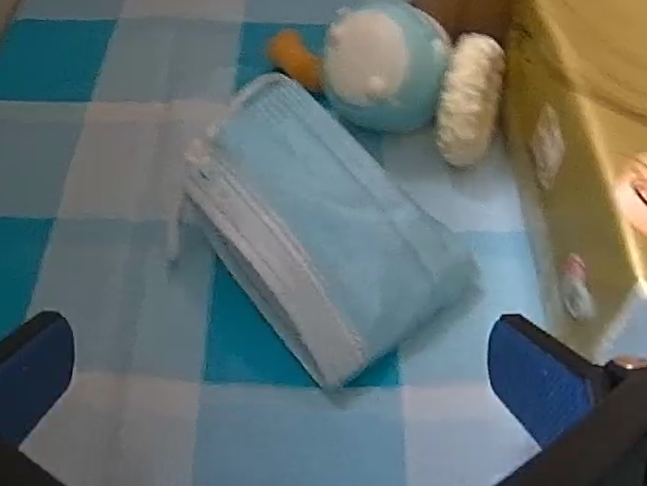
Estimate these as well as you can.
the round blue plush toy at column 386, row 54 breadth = 41 millimeters
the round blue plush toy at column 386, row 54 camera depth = 228 millimeters
